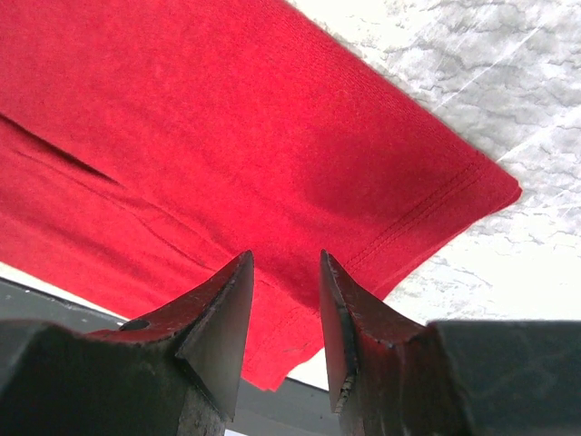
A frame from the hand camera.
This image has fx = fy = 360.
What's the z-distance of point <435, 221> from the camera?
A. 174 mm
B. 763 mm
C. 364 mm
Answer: A
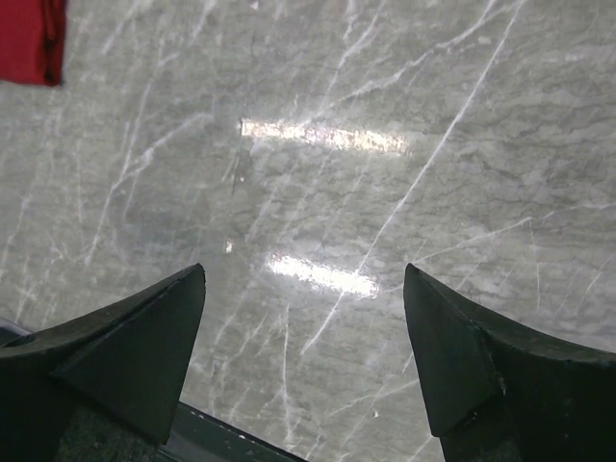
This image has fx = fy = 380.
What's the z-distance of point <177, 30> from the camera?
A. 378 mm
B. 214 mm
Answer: A
